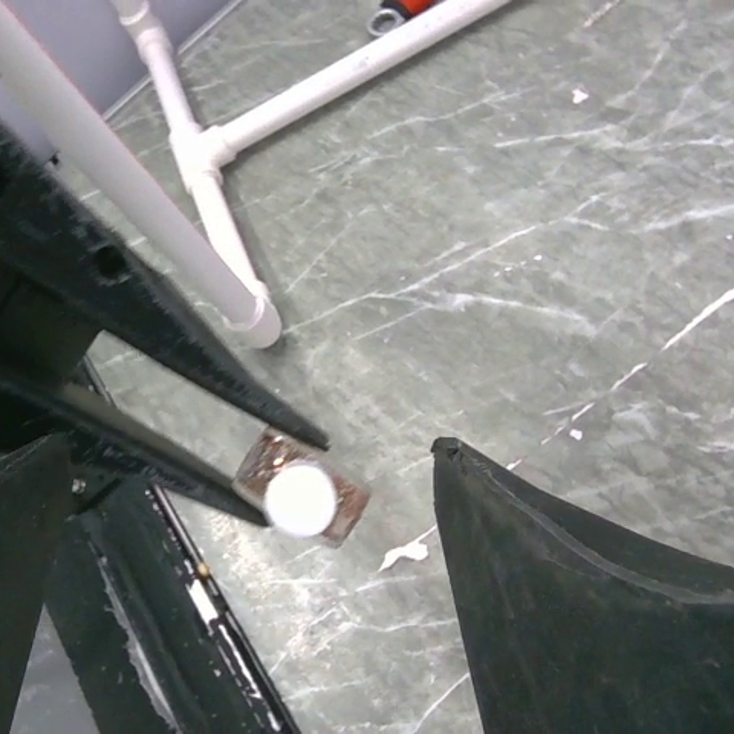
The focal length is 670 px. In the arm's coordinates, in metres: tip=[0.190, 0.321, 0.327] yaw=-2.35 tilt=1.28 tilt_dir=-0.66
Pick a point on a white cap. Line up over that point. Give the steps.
White cap: pixel (302, 490)
Where the gripper would land: (286, 471)
Gap right in the picture ~ 0.012 m
Gap up in the picture ~ -0.009 m
Picture right, in the arm's axes = (cos(yaw), sin(yaw)) = (cos(-2.35), sin(-2.35)) = (-0.703, -0.711)
Picture up, in the arm's axes = (-sin(yaw), cos(yaw)) = (0.711, -0.703)
Move = gap right * picture right + gap up * picture up = 0.012 * (-0.703, -0.711) + (-0.009) * (0.711, -0.703) = (-0.015, -0.002) m
Goal = tip + move = (0.190, 0.321) + (-0.015, -0.002) = (0.175, 0.319) m
Length of the move = sqrt((-0.015)**2 + (-0.002)**2) = 0.015 m
Lined up before the move (within 0.02 m)? 0.015 < 0.02, so yes
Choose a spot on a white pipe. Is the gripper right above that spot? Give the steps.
White pipe: pixel (217, 282)
Where the gripper would land: (286, 471)
Gap right in the picture ~ -0.113 m
Gap up in the picture ~ 0.170 m
Picture right, in the arm's axes = (cos(yaw), sin(yaw)) = (cos(-2.35), sin(-2.35)) = (-0.703, -0.711)
Picture up, in the arm's axes = (-sin(yaw), cos(yaw)) = (0.711, -0.703)
Move = gap right * picture right + gap up * picture up = -0.113 * (-0.703, -0.711) + 0.170 * (0.711, -0.703) = (0.200, -0.039) m
Goal = tip + move = (0.190, 0.321) + (0.200, -0.039) = (0.390, 0.282) m
Length of the move = sqrt(0.200**2 + (-0.039)**2) = 0.204 m
Lined up (within 0.02 m)? 0.204 >= 0.02, so no
